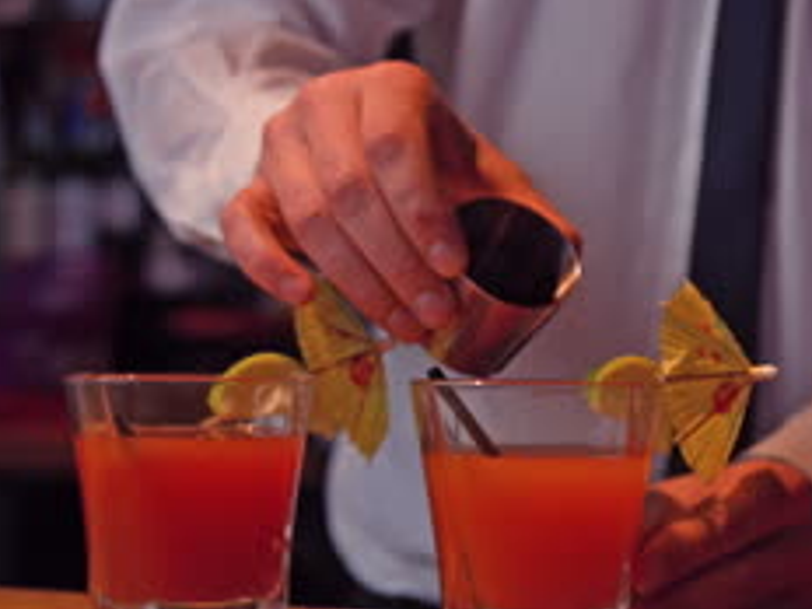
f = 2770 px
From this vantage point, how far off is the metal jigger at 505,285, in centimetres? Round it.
96 centimetres.

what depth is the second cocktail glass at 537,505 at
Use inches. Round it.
37 inches.

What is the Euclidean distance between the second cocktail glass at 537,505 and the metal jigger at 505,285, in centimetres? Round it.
8 centimetres.

